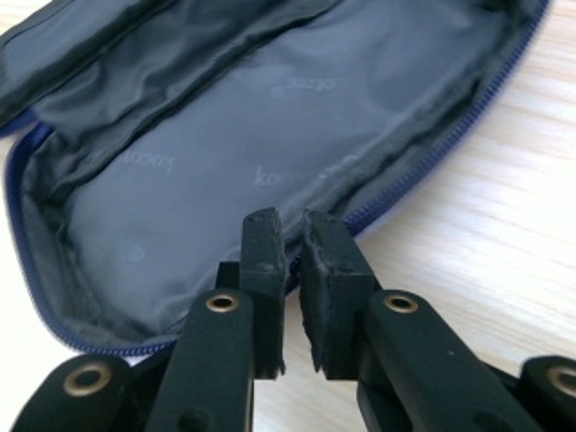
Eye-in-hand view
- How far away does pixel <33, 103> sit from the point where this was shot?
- roughly 20.4 centimeters
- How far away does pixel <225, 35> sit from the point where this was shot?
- roughly 20.4 centimeters
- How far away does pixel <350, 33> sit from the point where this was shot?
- roughly 19.5 centimeters
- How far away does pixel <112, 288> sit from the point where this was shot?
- roughly 16.5 centimeters
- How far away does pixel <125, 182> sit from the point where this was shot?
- roughly 18.6 centimeters
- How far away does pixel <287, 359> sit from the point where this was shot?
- roughly 14.6 centimeters
